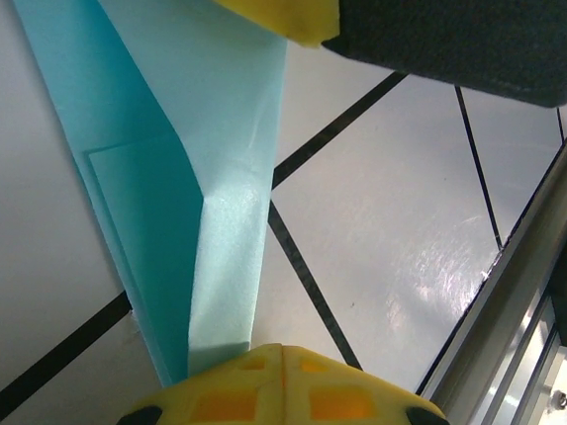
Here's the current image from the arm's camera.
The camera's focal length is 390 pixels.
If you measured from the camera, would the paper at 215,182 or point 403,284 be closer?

the paper at 215,182

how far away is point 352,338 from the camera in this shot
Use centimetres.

roughly 11.8 centimetres

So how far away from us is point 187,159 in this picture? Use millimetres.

roughly 80 millimetres

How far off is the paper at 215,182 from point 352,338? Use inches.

roughly 2.6 inches

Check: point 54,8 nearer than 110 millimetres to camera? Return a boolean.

true

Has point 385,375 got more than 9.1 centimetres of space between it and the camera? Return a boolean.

true

